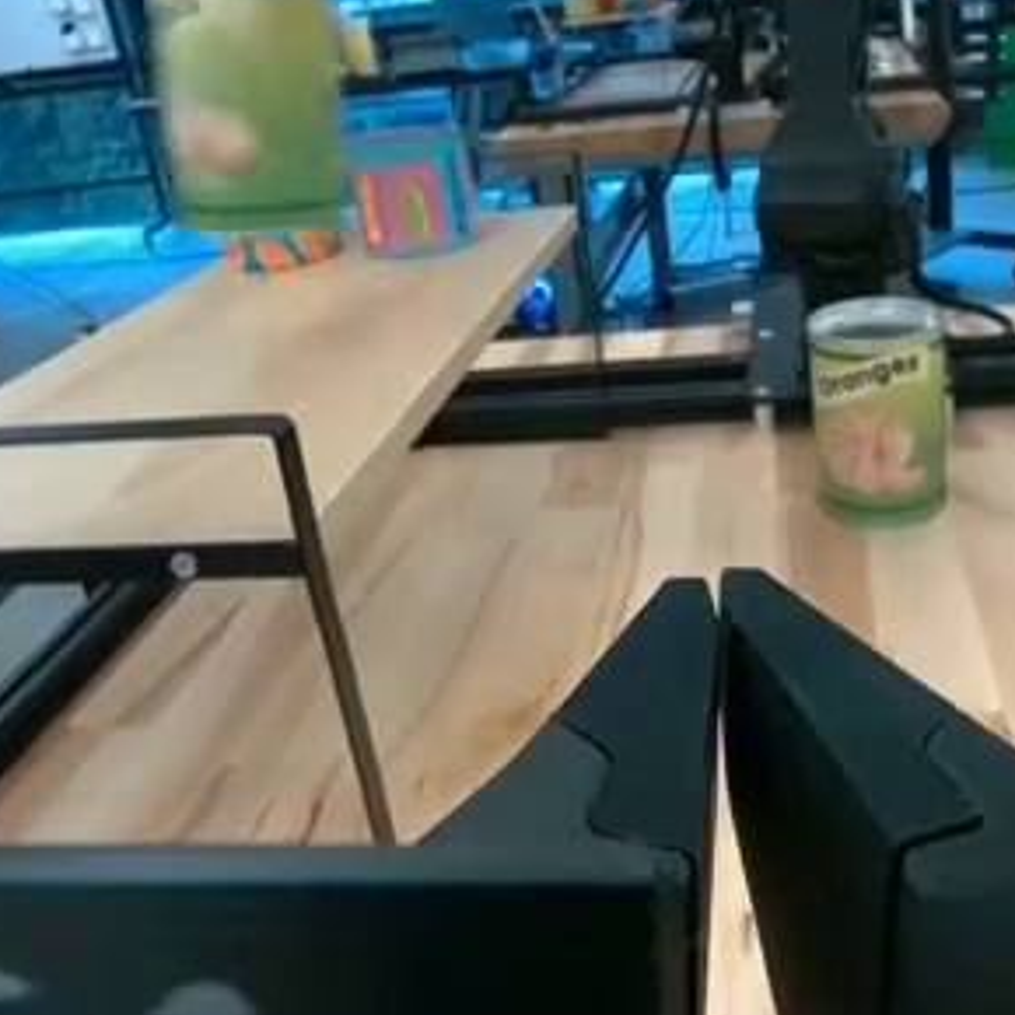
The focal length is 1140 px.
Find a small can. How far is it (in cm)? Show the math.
Pixel: (876, 337)
Edges: (873, 298), (889, 521)
Span in pixels = sqrt((889 - 873)^2 + (521 - 298)^2) = 224 px
Physical span: about 11.2 cm
Distance from the camera = focal length * physical span / span in pixels = 1140 * 11.2 / 224 = 57.0 cm
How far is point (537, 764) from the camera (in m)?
0.07
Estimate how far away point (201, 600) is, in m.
0.58
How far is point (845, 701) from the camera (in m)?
0.08
